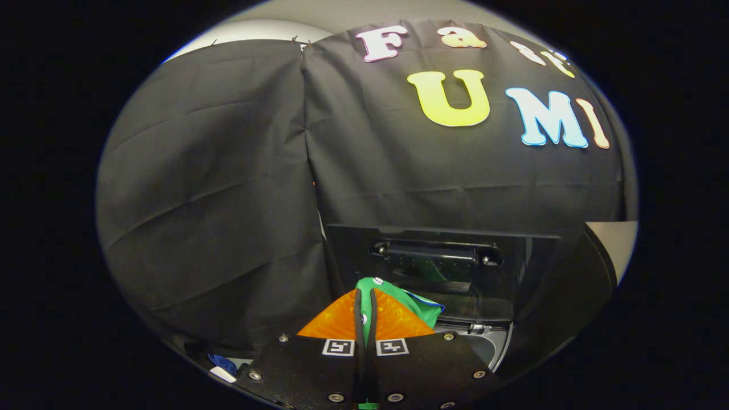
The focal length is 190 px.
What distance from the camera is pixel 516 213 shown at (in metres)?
0.601

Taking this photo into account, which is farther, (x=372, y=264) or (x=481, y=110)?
(x=481, y=110)

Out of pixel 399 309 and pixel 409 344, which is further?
pixel 399 309

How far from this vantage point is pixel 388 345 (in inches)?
2.46

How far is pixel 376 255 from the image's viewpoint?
0.302 m

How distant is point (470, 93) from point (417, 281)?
80.2cm

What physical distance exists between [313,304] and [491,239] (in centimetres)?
80.6

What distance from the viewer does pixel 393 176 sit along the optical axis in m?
0.750

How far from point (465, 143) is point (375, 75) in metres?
0.535

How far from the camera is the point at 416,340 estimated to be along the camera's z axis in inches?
2.56

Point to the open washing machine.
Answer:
(490,341)

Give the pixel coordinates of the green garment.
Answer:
(401, 296)

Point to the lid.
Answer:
(444, 267)

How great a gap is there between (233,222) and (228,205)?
0.071m

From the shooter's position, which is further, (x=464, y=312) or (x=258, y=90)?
(x=258, y=90)

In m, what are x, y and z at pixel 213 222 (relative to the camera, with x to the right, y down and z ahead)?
(-0.529, 0.040, 0.463)

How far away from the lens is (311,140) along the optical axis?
745mm

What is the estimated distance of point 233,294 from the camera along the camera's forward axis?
1.639ft

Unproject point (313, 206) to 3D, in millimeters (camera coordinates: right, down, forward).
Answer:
(-240, -27, 761)

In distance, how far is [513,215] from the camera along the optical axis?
0.609 metres
